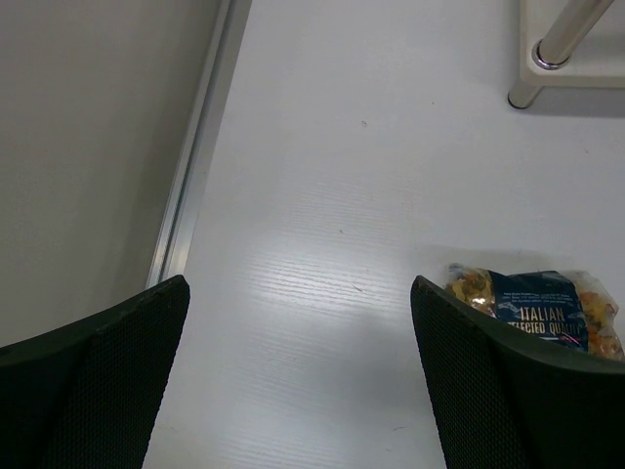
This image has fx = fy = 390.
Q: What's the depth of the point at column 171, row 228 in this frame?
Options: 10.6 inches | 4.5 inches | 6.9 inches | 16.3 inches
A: 16.3 inches
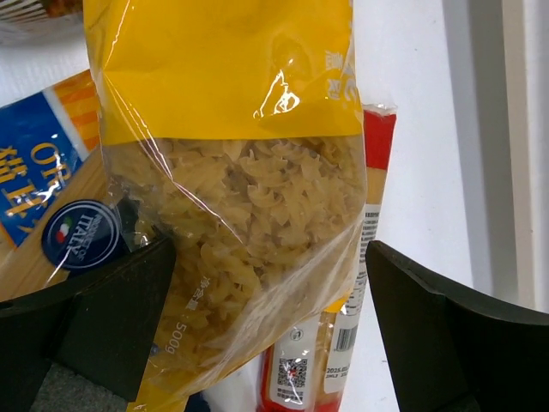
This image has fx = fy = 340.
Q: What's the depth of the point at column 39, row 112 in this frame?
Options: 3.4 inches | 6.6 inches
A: 6.6 inches
